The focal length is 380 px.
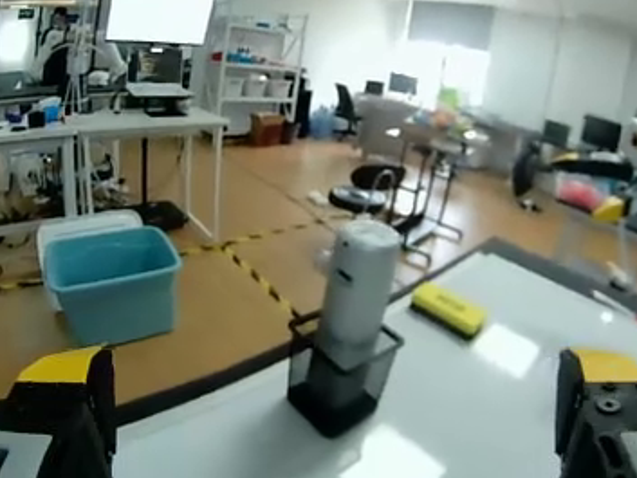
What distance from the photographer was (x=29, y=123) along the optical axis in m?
1.297

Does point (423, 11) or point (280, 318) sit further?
point (423, 11)

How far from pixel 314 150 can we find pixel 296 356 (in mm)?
4495

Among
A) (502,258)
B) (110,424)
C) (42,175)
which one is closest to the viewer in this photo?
(110,424)

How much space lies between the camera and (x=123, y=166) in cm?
334.6

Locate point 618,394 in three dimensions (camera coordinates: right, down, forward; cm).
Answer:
(6.4, 3.7, 6.0)

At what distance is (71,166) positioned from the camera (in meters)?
1.454

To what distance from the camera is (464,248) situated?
106.30 inches

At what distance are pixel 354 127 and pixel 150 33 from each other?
13.174 ft

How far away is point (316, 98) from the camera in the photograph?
5316 mm

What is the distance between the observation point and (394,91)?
5.327 meters

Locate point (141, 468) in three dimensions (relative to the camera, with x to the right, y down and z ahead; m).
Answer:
(-0.151, 0.200, 0.259)

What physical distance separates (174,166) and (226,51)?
5.023 feet

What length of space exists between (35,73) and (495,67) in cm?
508.3

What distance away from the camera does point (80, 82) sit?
85.66 inches

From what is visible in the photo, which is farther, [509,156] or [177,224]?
[509,156]

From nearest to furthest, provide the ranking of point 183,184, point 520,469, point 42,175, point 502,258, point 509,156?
point 520,469
point 502,258
point 42,175
point 183,184
point 509,156

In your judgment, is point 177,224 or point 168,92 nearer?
point 168,92

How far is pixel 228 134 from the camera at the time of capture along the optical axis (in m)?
4.566

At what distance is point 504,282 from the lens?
0.641m

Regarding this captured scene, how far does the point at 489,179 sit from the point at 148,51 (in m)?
4.368

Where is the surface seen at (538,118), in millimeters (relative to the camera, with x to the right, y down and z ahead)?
(2760, -1453, 4044)

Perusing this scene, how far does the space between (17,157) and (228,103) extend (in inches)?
111.24
